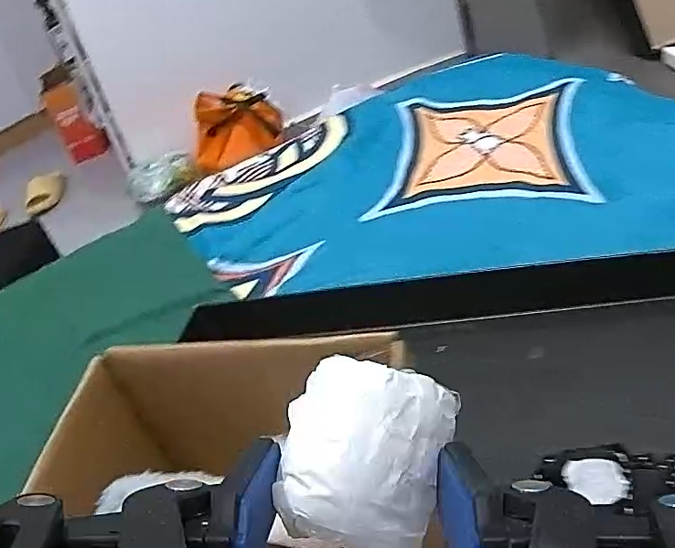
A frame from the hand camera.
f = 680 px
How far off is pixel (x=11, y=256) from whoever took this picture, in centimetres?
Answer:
around 120.9 cm
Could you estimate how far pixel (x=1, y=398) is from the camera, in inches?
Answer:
around 19.4 in
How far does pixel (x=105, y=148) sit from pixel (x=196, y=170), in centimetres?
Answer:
around 75.7 cm
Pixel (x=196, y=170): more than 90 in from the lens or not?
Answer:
no
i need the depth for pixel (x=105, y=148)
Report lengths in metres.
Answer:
around 2.065 m
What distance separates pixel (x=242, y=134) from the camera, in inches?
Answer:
around 55.3 in
